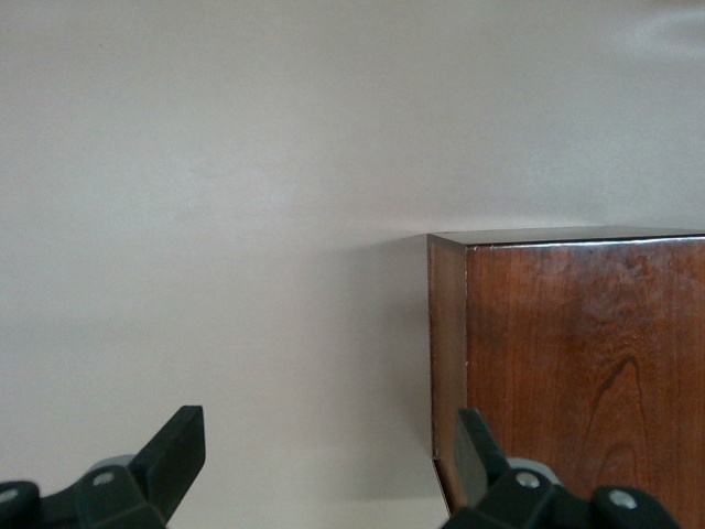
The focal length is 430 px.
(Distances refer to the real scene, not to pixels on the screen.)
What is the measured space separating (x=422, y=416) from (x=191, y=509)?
385 mm

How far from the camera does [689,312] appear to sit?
404mm

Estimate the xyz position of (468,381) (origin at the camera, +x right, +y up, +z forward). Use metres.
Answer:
(0.109, -0.109, 0.411)

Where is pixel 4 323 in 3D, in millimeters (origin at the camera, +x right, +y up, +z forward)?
(-509, -79, 614)

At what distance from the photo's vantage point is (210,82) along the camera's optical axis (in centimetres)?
57.4

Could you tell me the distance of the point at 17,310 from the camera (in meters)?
0.611

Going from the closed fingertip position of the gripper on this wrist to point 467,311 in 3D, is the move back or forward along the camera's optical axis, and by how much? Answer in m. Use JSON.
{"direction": "forward", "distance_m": 0.238}

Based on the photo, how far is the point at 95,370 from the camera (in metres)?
0.624

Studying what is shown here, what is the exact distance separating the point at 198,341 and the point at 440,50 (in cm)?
52.8

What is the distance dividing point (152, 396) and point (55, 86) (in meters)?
0.451

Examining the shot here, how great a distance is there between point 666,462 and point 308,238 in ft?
1.571

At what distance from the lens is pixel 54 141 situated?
1.909ft

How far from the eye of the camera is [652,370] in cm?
41.1

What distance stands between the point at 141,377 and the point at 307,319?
0.860 feet

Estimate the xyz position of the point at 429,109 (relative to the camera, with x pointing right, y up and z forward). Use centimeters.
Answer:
(10.0, 21.8, 58.1)

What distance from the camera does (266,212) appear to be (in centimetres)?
59.6

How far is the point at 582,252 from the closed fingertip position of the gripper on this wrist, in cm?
33.0

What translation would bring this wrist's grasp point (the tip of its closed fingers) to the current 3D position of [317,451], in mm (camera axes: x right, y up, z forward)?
(-47, -212, 478)

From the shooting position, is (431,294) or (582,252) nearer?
(582,252)

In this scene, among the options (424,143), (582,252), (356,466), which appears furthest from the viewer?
(356,466)

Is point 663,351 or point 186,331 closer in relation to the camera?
point 663,351

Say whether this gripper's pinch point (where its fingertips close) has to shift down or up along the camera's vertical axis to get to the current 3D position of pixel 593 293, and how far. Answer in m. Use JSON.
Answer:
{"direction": "up", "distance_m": 0.039}

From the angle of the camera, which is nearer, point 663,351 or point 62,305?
point 663,351

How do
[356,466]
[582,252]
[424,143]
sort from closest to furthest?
[582,252] → [424,143] → [356,466]

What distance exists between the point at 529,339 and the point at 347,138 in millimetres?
352

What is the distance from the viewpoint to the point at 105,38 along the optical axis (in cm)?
56.6

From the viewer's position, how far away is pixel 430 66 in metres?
0.573
